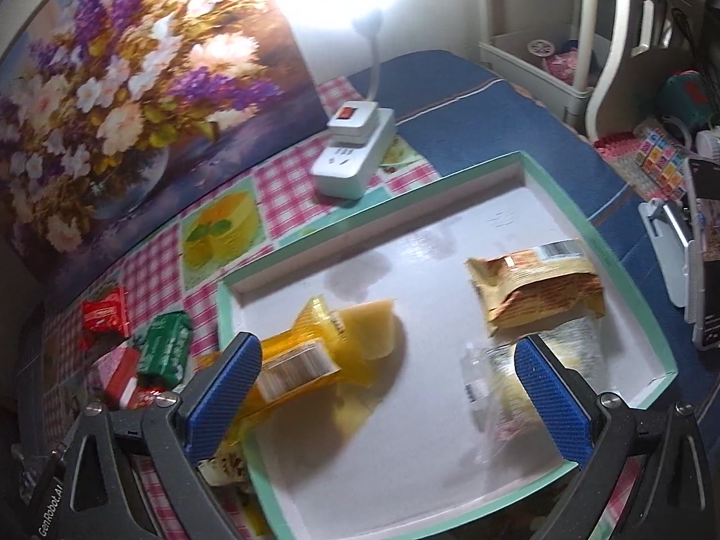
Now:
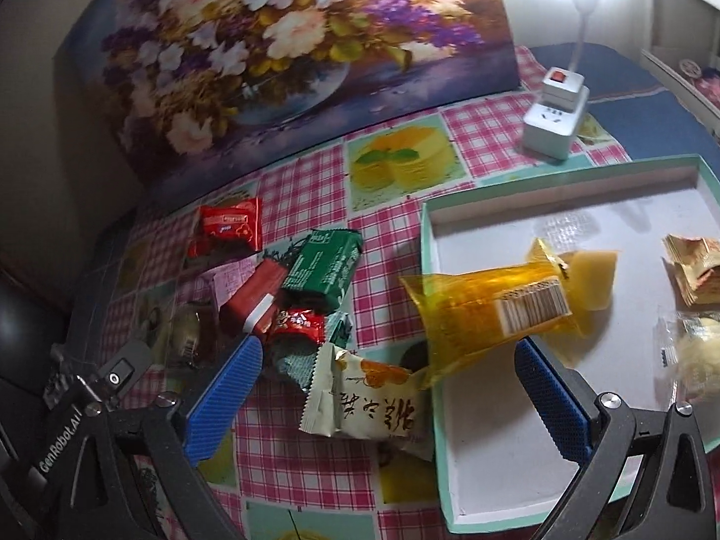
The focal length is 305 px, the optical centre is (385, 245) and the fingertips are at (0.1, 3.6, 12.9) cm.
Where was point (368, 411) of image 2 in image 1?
[211, 464]
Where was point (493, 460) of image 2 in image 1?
[320, 496]
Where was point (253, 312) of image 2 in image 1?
[123, 396]
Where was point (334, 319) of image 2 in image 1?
[176, 392]
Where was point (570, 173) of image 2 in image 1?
[350, 219]
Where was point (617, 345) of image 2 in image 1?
[418, 384]
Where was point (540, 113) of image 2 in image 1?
[329, 157]
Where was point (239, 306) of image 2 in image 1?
[114, 392]
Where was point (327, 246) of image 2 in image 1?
[163, 331]
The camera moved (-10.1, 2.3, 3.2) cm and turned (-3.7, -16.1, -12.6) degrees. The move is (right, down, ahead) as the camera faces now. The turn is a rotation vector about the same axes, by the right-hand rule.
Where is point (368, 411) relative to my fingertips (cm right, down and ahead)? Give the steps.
Match in image 1: (211, 464)
Lens distortion: too large to triangulate
Estimated depth ≈ 16.7 cm
Right of the camera ≈ -1.1 cm
Down from the camera ≈ 10.2 cm
From the fingertips = (right, down, depth) − fingertips = (-1.1, 10.2, 16.7) − (0.1, 3.6, 12.9) = (-1.2, 6.6, 3.8) cm
Between the fingers? no
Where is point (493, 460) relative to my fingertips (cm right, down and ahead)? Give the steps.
Match in image 1: (320, 496)
Lens distortion: too large to triangulate
Estimated depth ≈ 14.4 cm
Right of the camera ≈ 6.7 cm
Down from the camera ≈ 13.3 cm
From the fingertips = (right, down, depth) − fingertips = (6.7, 13.3, 14.4) − (0.1, 3.6, 12.9) = (6.6, 9.7, 1.5) cm
Between the fingers? no
